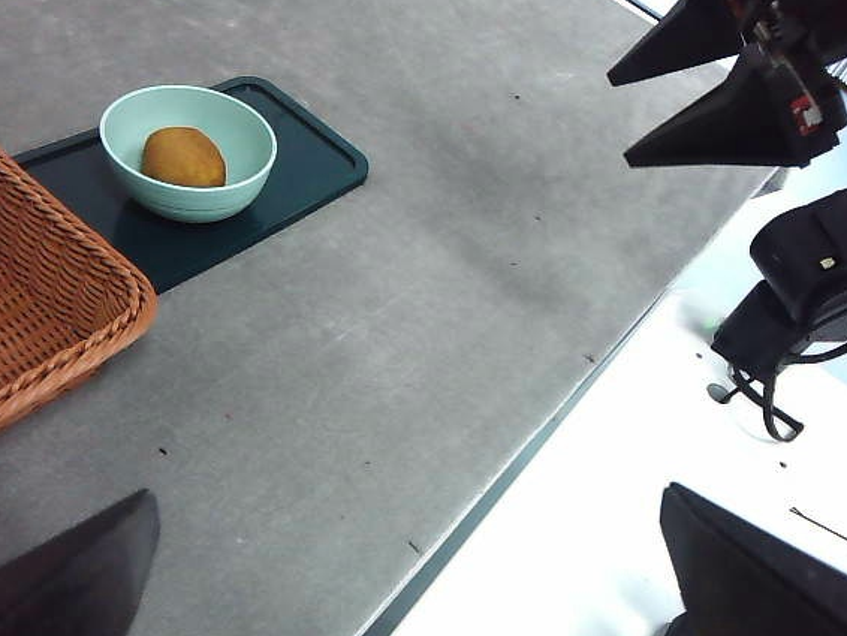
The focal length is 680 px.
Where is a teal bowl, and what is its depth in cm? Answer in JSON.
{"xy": [232, 124], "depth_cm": 53.4}
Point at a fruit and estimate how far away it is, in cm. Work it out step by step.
Position in the image: (180, 154)
Opposite edges: (142, 157), (220, 157)
Span in pixels = 220 - 142 = 78 px
Real span ~ 5.4 cm
Distance = focal length * real span / span in pixels = 680 * 5.4 / 78 = 47.1 cm
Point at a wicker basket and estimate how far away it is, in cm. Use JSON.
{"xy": [30, 300], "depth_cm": 42.7}
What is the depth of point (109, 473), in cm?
38.1
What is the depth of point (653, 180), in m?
0.712
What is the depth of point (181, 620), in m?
0.344
